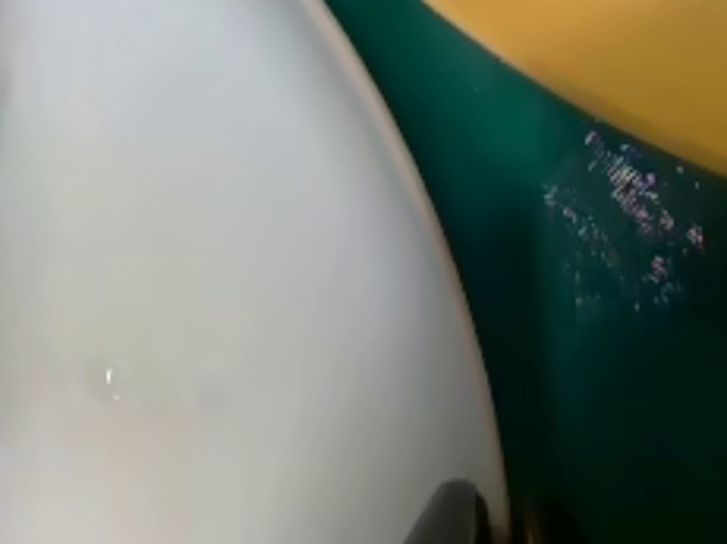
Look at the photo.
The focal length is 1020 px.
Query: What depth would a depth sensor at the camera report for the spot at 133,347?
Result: 12.6 centimetres
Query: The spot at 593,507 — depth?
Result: 10.6 centimetres
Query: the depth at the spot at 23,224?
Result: 12.8 centimetres
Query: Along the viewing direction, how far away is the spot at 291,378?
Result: 11.7 centimetres
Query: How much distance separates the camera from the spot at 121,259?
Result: 12.5 centimetres
